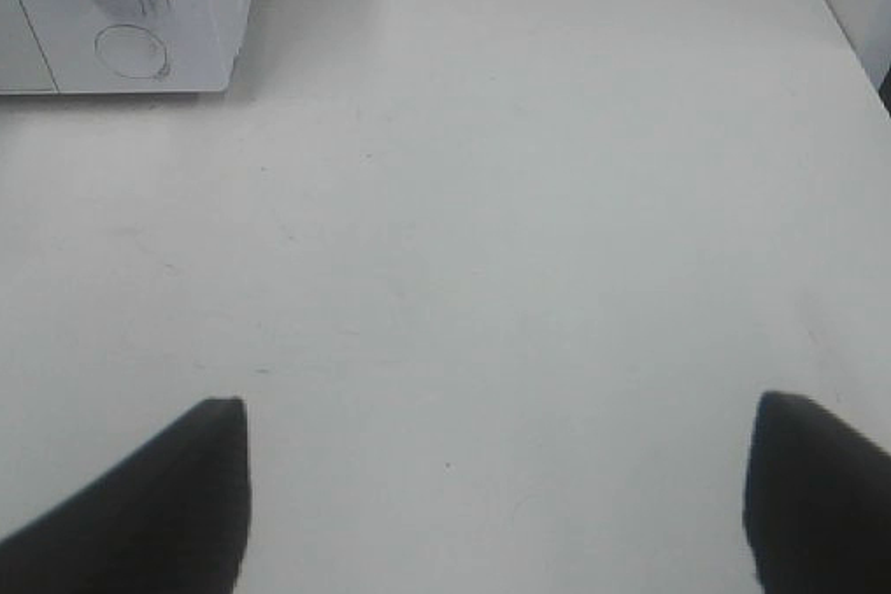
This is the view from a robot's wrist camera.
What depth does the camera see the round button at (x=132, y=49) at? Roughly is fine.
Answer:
48cm.
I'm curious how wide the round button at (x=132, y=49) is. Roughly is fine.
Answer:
4cm.
